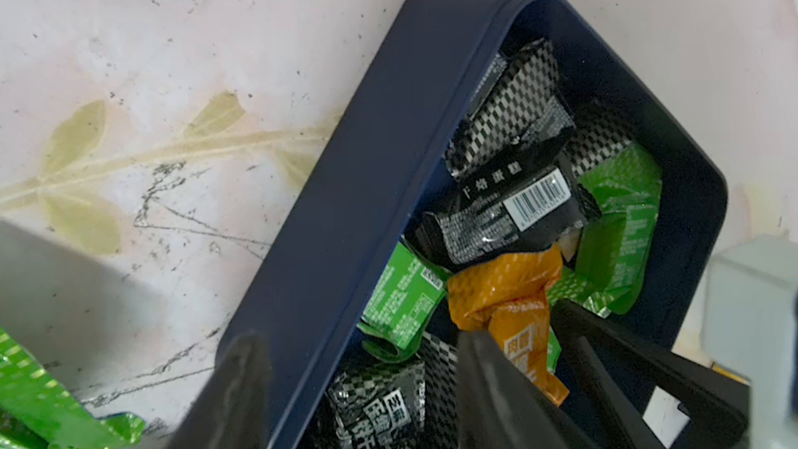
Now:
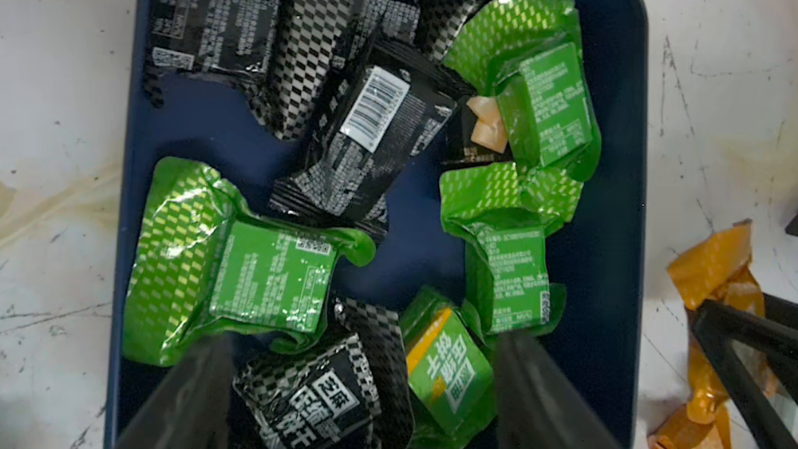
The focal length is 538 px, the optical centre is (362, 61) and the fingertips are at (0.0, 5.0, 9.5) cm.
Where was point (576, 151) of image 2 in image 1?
[624, 288]
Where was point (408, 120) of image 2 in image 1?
[557, 217]
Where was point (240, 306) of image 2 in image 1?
[367, 306]
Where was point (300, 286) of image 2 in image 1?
[411, 307]
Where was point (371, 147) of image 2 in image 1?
[521, 227]
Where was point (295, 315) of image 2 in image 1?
[398, 330]
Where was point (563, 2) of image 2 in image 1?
[656, 172]
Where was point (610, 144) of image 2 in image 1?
[646, 294]
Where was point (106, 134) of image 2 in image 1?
[326, 101]
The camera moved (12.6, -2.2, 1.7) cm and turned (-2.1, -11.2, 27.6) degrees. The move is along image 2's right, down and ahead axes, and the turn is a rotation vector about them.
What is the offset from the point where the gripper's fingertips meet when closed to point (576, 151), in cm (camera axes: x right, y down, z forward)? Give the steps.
Same point in image 1: (624, 288)
Lens distortion: small
With the camera's turn undone = (624, 288) rotated by (2.1, 11.2, -27.6) degrees = (848, 104)
Disparity in x = 848 − 576 = 272 px
Pixels from centre = 848 − 362 = 486 px
Depth = (focal length × move right − pixels from centre × move ahead) / disparity = (538 × 12.6 − 486 × 1.7) / 272 = (6778.8 − 826.2) / 272 = 5952.6 / 272 = 21.9 cm
Right of the camera ≈ 8.7 cm
Down from the camera ≈ 3.4 cm
From the fingertips = (right, down, depth) − fingertips = (8.7, 3.4, 21.9) − (0.0, 5.0, 9.5) = (8.7, -1.6, 12.4) cm
Is that point where the fingertips would close? no
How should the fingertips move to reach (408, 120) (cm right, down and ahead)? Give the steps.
Same point in image 1: (557, 217)
Lens distortion: small
With the camera's turn undone = (557, 217) rotated by (2.1, 11.2, -27.6) degrees = (734, 67)
Disparity in x = 734 − 408 = 326 px
Pixels from centre = 734 − 362 = 372 px
Depth = (focal length × move right − pixels from centre × move ahead) / disparity = (538 × 12.6 − 372 × 1.7) / 326 = (6778.8 − 632.4) / 326 = 6146.4 / 326 = 18.9 cm
Right of the camera ≈ 1.6 cm
Down from the camera ≈ 1.9 cm
From the fingertips = (right, down, depth) − fingertips = (1.6, 1.9, 18.9) − (0.0, 5.0, 9.5) = (1.6, -3.1, 9.4) cm
Is that point where the fingertips would close? no
